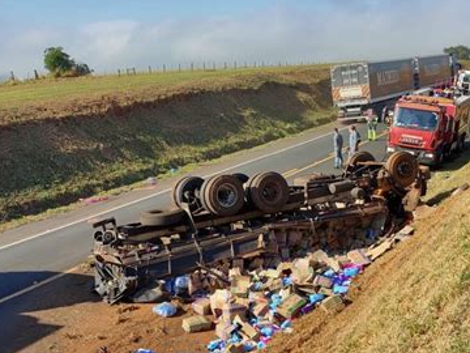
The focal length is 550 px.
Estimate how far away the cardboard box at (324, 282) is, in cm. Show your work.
Edges: (313, 279), (332, 284)
True size ~ 34.9 cm
Size in pixels = sqrt((332 - 313)**2 + (284 - 279)**2) = 20 px
Depth = focal length * true size / size in pixels = 550 * 34.9 / 20 = 959.8 cm
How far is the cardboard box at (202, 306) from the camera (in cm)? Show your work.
Edges: (191, 307), (210, 307)
True size ~ 33.4 cm
Size in pixels = 210 - 191 = 19 px
Depth = focal length * true size / size in pixels = 550 * 33.4 / 19 = 966.8 cm
